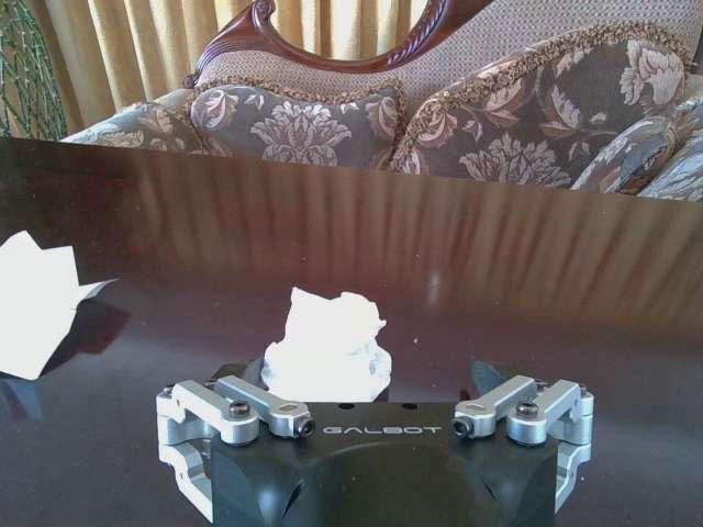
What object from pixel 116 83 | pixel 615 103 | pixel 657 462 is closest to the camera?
pixel 657 462

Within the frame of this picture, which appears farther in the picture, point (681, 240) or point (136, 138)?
point (136, 138)

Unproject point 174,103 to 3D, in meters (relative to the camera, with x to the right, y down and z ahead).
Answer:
(-0.594, -0.559, 1.469)

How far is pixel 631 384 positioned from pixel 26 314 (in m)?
0.317

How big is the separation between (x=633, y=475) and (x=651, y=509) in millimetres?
14

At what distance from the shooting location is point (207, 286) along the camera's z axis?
0.279m

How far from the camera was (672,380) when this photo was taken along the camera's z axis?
0.714ft

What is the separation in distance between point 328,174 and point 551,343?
0.266m

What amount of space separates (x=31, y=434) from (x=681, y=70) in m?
1.460

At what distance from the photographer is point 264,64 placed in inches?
58.01

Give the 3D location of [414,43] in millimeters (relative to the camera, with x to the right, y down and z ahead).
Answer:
(225, -740, 1418)

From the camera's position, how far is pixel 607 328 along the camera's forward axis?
246 millimetres

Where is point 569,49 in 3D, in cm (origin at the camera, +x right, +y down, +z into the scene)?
(58.1, -56.4, 111.0)

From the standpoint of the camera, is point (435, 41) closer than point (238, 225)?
No

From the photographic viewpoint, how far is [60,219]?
0.353 m

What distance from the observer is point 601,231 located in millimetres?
334

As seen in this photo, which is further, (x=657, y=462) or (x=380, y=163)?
(x=380, y=163)

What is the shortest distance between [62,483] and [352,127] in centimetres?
127.1

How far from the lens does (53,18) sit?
6.905 feet

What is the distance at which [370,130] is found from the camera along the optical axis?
1.326 metres

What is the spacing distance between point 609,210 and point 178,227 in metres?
0.357

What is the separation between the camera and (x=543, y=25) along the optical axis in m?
1.240

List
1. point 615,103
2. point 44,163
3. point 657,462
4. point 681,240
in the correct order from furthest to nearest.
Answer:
1. point 615,103
2. point 44,163
3. point 681,240
4. point 657,462
